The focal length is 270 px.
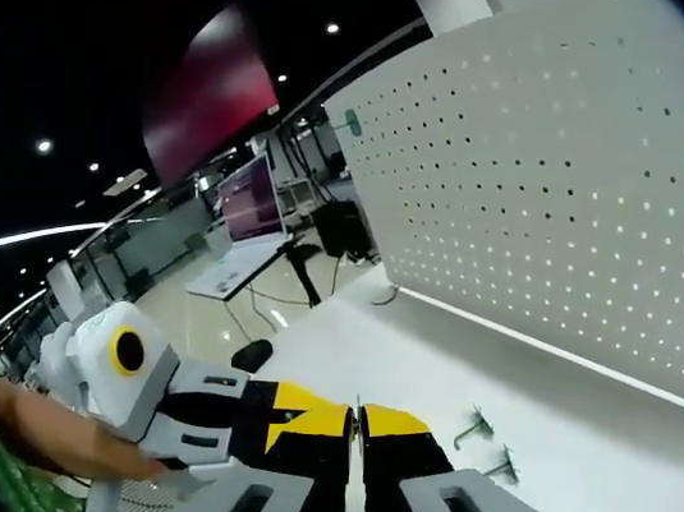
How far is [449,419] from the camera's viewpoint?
0.785ft

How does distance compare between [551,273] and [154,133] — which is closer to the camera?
[551,273]

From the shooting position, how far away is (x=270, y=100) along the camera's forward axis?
1.598ft

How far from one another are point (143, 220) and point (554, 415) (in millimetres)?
6576

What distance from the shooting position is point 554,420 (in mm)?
172

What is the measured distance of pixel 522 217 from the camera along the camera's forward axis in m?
0.225

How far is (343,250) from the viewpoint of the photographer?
281.0 centimetres

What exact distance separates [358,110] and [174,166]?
673 mm

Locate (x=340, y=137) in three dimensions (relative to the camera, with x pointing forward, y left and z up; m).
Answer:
(0.415, 0.004, 0.196)

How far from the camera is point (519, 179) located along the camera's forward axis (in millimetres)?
207

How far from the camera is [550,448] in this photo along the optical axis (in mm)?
149

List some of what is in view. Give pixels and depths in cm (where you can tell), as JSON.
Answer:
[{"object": "small green hook", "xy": [352, 121], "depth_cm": 36.9}, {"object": "plate", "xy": [582, 181]}, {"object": "table", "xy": [556, 411], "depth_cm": 17.9}]

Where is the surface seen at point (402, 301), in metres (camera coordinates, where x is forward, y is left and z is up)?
(0.476, -0.109, -0.083)

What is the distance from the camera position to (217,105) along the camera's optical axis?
0.538m

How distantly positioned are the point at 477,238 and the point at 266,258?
51.6cm

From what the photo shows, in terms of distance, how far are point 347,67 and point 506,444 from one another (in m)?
4.937

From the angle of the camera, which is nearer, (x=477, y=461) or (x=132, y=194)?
(x=477, y=461)

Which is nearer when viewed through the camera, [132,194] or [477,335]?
[477,335]
